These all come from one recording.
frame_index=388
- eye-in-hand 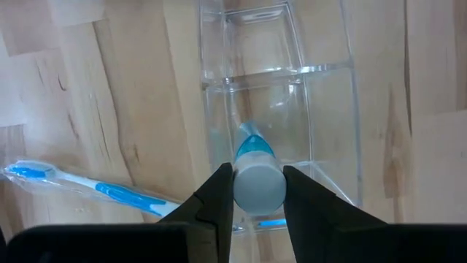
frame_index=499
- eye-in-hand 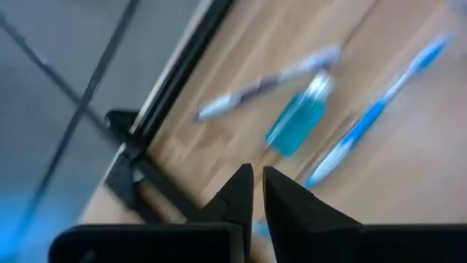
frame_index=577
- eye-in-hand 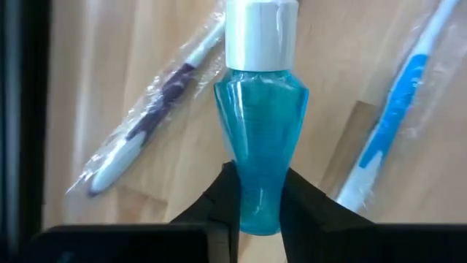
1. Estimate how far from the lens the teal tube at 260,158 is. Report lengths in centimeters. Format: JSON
{"estimate_cm": 8.3}
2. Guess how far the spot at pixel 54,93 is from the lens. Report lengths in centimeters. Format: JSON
{"estimate_cm": 15.2}
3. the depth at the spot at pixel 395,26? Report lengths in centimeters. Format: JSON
{"estimate_cm": 11.0}
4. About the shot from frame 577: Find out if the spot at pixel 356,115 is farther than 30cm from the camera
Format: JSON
{"estimate": false}
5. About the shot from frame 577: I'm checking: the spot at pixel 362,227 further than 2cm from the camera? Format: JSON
{"estimate": true}
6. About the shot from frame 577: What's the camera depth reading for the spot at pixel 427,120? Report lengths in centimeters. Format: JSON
{"estimate_cm": 11.8}
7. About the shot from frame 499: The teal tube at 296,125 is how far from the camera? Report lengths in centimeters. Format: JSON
{"estimate_cm": 24.6}
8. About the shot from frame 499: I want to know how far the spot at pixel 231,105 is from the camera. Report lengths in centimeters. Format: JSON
{"estimate_cm": 28.4}
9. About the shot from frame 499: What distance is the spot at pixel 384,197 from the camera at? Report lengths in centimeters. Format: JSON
{"estimate_cm": 23.2}
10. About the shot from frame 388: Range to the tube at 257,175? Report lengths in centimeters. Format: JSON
{"estimate_cm": 9.2}
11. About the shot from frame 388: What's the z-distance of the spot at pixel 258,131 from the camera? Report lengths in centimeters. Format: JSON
{"estimate_cm": 18.5}
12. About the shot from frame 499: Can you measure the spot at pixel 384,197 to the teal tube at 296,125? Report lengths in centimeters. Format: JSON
{"estimate_cm": 11.1}
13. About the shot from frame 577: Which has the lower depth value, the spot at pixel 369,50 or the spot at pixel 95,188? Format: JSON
{"estimate": "spot at pixel 369,50"}
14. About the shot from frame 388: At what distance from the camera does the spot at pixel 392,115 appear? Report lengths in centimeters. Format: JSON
{"estimate_cm": 17.8}
